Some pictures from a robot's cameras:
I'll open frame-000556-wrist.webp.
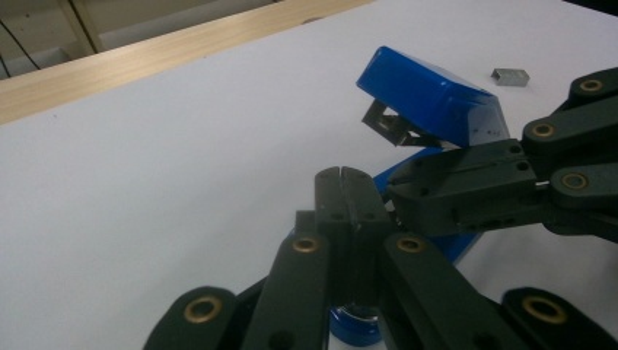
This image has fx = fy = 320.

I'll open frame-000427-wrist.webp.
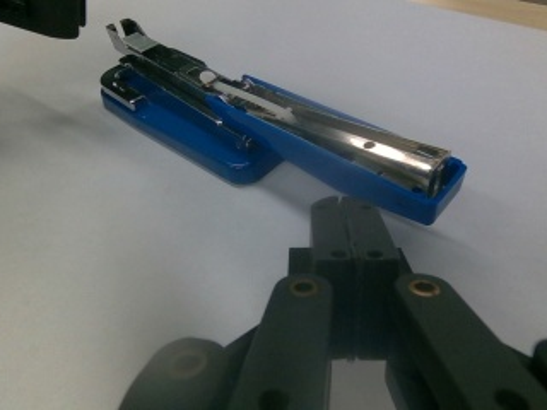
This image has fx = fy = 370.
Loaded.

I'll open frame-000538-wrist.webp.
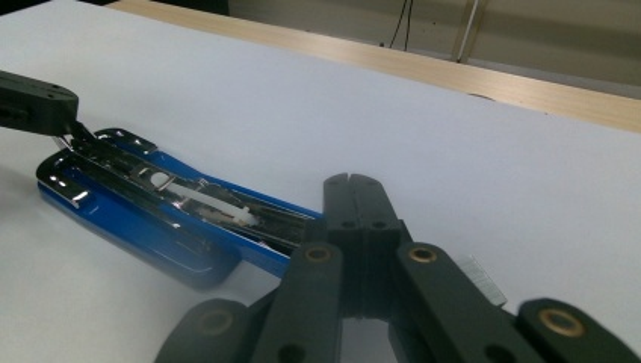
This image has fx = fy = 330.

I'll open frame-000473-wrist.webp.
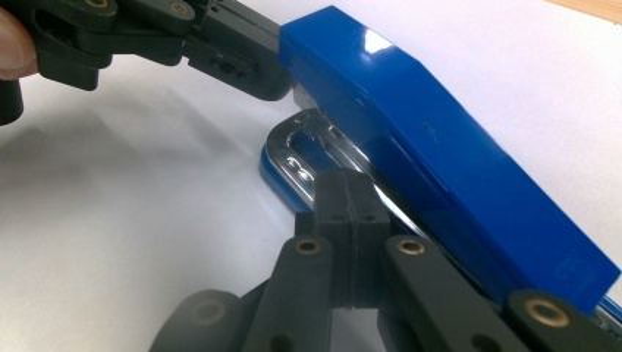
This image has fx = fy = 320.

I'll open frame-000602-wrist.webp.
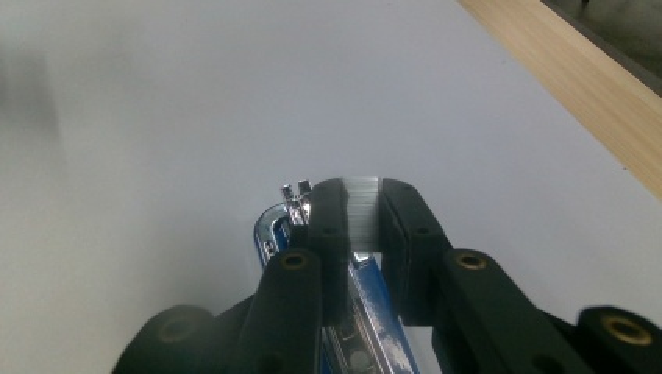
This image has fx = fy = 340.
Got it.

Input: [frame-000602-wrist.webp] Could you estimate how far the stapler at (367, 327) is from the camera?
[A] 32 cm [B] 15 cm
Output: [B] 15 cm
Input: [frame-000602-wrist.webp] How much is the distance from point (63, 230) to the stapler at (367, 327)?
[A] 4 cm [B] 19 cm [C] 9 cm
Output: [B] 19 cm
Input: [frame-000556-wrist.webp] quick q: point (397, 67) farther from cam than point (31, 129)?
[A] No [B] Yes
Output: [A] No
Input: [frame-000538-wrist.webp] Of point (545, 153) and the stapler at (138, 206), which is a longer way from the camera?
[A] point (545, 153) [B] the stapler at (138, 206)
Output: [A] point (545, 153)
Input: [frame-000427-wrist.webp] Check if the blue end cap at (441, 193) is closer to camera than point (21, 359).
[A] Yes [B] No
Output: [A] Yes
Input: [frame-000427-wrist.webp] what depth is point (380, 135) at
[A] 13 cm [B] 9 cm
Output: [A] 13 cm
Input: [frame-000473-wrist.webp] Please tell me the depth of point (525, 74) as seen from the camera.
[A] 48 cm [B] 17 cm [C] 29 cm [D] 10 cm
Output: [B] 17 cm
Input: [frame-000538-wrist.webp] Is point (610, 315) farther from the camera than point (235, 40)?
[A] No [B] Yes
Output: [A] No
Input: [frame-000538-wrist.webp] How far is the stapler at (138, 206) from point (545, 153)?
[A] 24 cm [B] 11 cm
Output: [A] 24 cm
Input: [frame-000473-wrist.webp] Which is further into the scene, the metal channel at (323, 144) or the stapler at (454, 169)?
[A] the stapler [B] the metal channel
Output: [B] the metal channel
